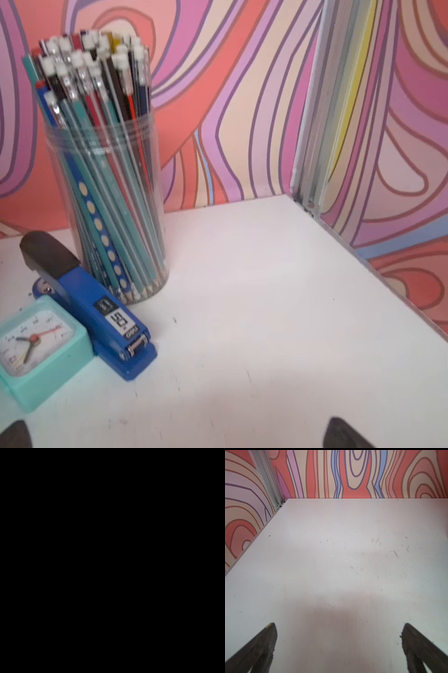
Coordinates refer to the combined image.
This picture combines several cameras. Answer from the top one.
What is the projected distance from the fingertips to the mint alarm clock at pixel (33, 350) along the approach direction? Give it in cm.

10.3cm.

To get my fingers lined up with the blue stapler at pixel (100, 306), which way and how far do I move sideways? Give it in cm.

Left: 6.2cm.

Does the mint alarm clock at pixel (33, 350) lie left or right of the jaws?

Left.

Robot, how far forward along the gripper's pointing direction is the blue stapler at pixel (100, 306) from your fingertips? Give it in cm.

12.6cm.

